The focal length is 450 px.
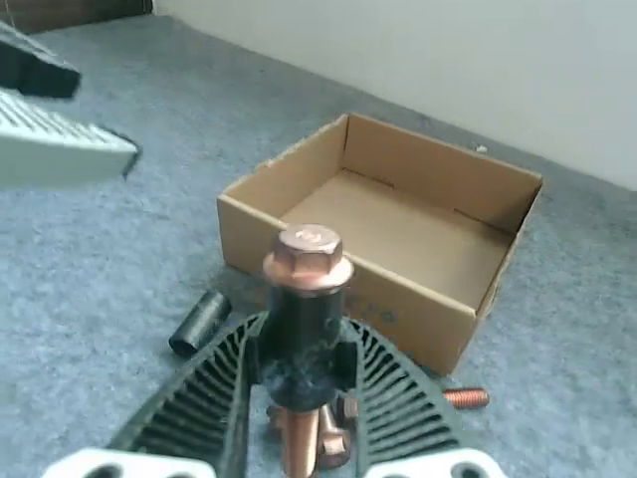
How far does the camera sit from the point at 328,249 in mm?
99

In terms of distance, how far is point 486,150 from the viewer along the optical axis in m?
0.428

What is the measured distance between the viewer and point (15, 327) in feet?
0.778

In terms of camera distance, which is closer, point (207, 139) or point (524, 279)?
point (524, 279)

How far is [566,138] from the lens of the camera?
1.363 ft

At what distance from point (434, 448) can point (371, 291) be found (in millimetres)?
145

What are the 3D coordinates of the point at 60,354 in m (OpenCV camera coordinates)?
(-0.136, 0.058, 0.227)

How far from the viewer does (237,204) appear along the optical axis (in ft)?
0.813

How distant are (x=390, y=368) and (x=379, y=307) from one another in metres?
0.126

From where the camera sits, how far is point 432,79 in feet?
1.525

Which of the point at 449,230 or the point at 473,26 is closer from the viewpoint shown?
the point at 449,230

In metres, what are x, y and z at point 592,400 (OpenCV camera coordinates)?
(0.136, 0.084, 0.233)

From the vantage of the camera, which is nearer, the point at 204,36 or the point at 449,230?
the point at 449,230

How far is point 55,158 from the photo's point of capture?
116mm

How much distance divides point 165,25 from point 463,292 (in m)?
0.597

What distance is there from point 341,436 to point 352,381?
9.8cm

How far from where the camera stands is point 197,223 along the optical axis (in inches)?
12.44
